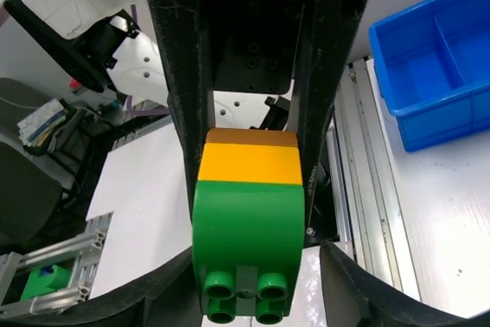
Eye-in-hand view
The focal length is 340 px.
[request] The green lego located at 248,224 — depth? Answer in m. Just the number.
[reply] 0.096
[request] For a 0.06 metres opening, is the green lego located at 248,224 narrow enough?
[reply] Yes
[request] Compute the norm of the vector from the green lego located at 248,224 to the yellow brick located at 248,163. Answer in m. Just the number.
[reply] 0.021
